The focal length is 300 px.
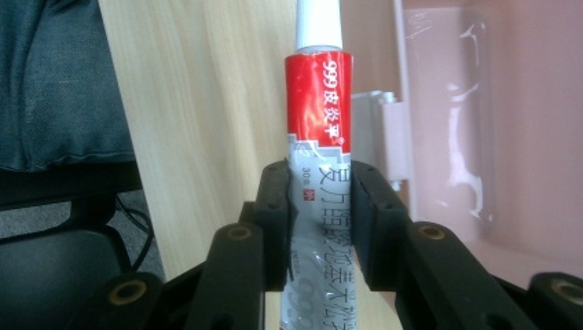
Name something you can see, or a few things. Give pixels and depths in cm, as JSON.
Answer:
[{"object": "box wall", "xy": [495, 124], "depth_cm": 26.8}, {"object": "tube", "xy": [319, 145], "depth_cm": 7.6}]

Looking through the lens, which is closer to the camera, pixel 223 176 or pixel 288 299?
pixel 288 299

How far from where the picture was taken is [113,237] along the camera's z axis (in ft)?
0.782

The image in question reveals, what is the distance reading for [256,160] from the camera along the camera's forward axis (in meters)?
0.247

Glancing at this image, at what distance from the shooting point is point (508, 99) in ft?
0.822

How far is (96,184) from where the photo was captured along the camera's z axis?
380 mm

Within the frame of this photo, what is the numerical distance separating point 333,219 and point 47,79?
303 millimetres

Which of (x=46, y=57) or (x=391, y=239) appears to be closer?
(x=391, y=239)

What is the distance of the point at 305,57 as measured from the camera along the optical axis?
7.5 cm

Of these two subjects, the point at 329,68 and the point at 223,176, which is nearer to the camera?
the point at 329,68

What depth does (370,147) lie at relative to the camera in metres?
0.136

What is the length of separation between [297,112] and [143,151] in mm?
198

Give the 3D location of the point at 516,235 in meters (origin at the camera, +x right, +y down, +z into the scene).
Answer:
(0.189, 0.060, 0.249)

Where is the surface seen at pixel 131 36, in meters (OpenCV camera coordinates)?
(-0.122, -0.098, 0.225)

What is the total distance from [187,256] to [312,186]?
20.6 cm

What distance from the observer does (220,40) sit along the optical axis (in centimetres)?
23.3

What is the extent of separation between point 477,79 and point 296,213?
0.852 ft

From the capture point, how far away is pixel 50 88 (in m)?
0.266
